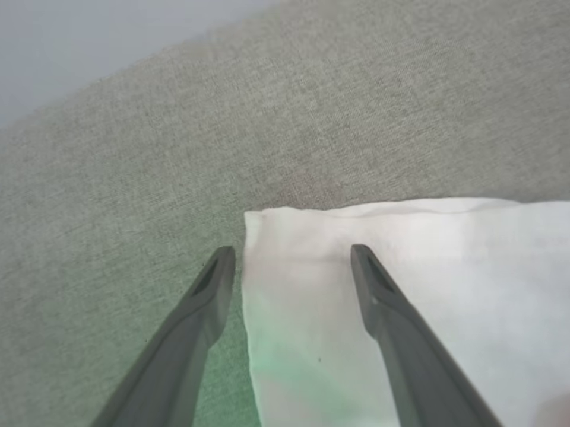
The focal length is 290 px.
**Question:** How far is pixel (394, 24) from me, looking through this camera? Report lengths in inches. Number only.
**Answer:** 5.7

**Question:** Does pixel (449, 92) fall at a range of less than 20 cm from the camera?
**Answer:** yes

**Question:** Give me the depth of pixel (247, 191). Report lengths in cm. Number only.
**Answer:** 12.8

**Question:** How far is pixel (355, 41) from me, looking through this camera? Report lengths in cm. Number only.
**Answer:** 14.4

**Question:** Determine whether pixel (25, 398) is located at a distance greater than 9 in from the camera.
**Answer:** no

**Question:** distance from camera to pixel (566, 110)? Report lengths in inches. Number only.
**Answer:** 4.9

